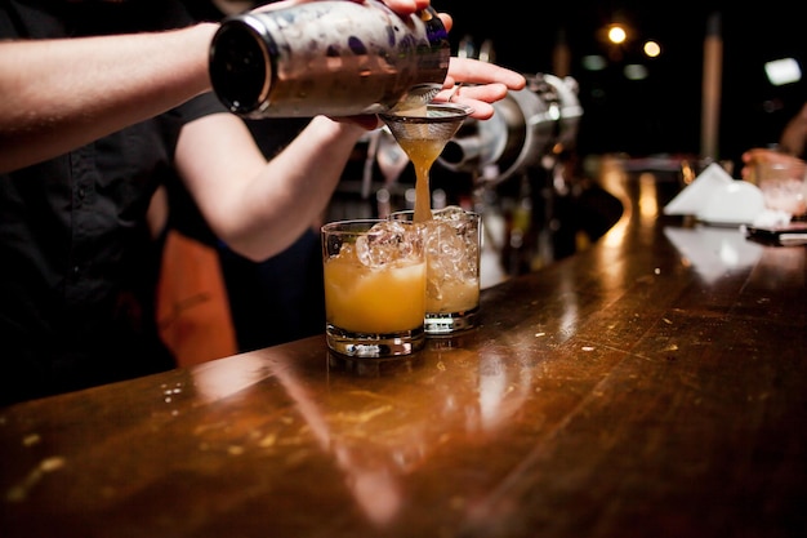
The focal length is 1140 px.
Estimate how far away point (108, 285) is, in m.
1.150
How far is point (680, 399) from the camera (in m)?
0.784
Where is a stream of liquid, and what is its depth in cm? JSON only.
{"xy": [422, 172], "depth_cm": 92.4}
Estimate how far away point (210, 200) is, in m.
1.255
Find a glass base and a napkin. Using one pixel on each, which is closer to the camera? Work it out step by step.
Glass base: pixel (374, 342), depth: about 86.1 cm
Napkin: pixel (718, 199), depth: about 143.4 cm
Compare the depths: 86.1 < 143.4
Closer: glass base
